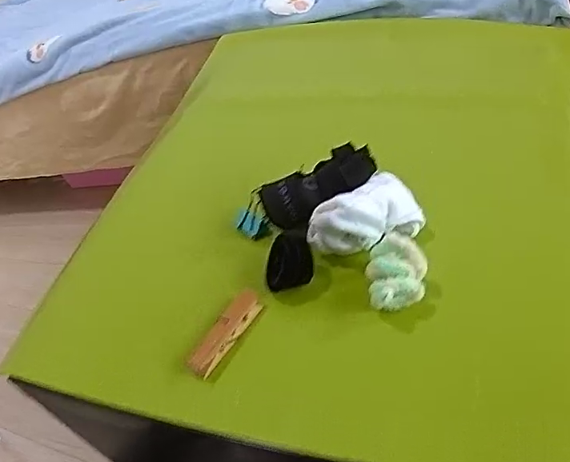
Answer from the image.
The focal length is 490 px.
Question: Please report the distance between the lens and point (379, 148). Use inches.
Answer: Looks like 15.9 in.

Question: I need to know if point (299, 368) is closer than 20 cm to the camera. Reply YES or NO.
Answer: NO

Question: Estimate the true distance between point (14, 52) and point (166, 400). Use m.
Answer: 1.024 m or so.

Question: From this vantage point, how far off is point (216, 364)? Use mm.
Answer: I'd say 275 mm.

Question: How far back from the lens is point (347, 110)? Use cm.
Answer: 46.0 cm or so.

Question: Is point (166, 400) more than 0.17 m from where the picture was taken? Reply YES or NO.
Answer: YES

